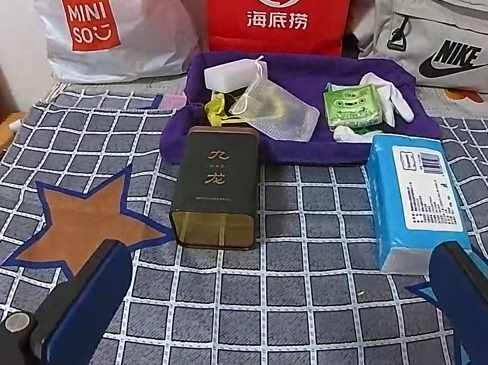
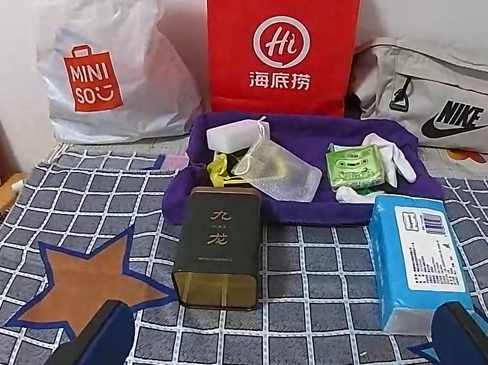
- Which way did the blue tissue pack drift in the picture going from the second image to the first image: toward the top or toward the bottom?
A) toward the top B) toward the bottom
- A) toward the top
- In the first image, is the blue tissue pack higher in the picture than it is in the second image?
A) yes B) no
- A) yes
